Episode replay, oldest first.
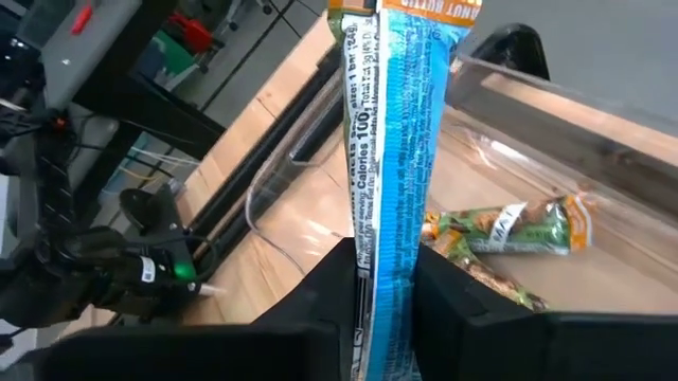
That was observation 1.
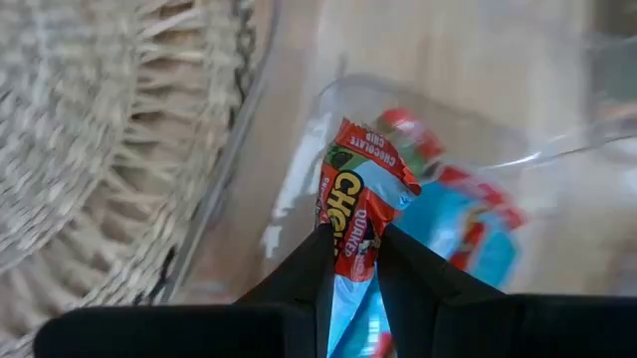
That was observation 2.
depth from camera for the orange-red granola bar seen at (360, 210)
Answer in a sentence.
The depth is 101 mm.
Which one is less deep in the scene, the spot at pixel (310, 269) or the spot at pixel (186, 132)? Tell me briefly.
Closer: the spot at pixel (310, 269)
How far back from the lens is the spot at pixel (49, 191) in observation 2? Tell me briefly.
Roughly 162 mm.
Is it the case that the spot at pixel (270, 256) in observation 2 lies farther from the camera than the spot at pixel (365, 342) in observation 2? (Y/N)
Y
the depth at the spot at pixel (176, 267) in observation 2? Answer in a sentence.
That's 162 mm.
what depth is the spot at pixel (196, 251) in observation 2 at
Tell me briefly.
Approximately 166 mm.
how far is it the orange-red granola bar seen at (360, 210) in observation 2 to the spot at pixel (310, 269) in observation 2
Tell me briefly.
About 36 mm apart.
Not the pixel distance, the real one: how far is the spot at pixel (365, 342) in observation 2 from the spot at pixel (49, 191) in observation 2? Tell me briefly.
Roughly 172 mm.
